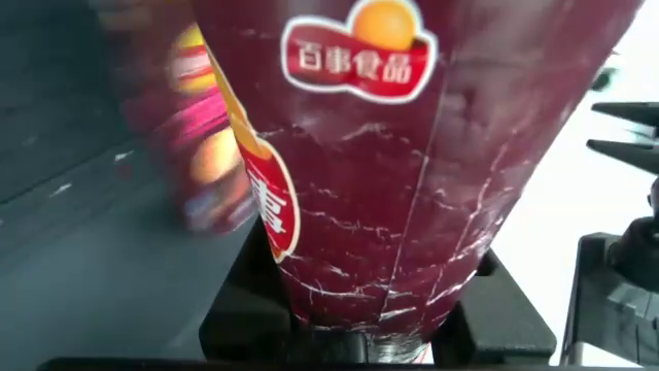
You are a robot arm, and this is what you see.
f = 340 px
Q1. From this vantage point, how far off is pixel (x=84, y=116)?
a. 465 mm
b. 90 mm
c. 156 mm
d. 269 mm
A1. d.

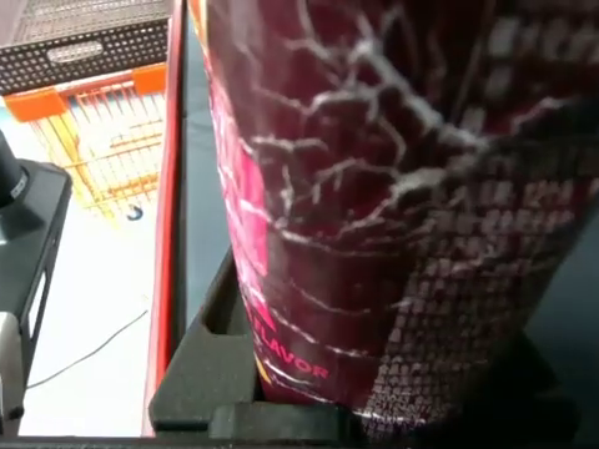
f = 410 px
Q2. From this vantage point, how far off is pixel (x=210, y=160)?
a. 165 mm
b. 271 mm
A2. b.

